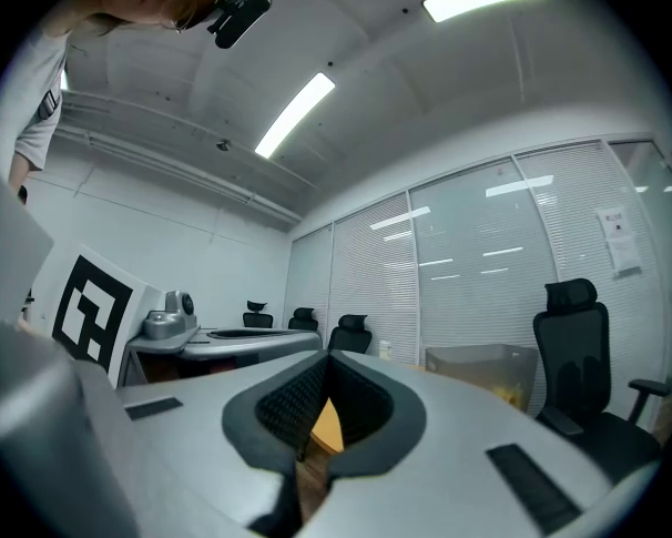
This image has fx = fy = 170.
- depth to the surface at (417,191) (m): 1.51
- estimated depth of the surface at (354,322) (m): 1.52
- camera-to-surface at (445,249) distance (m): 1.23
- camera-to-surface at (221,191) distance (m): 2.03
